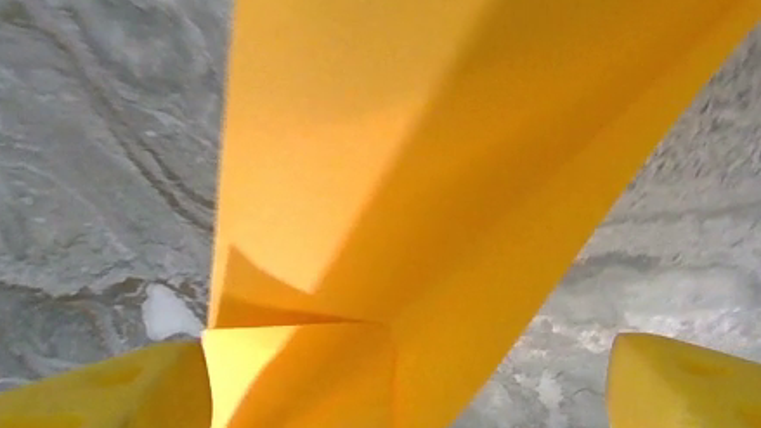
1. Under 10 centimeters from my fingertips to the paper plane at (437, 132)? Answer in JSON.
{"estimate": true}
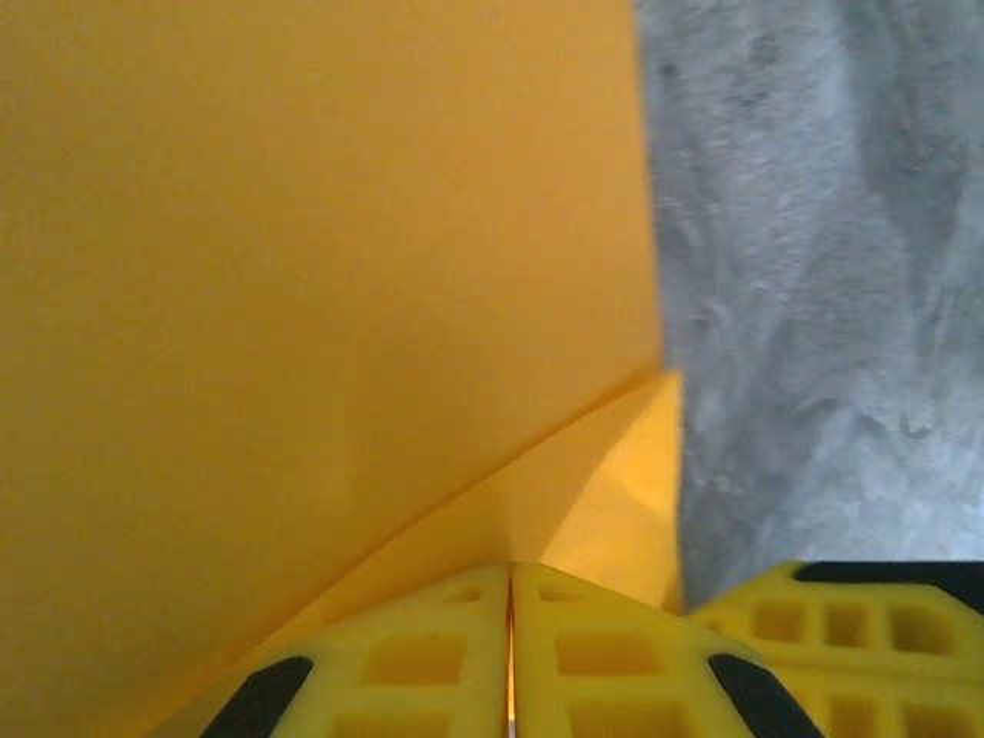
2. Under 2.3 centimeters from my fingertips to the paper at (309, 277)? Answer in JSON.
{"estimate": false}
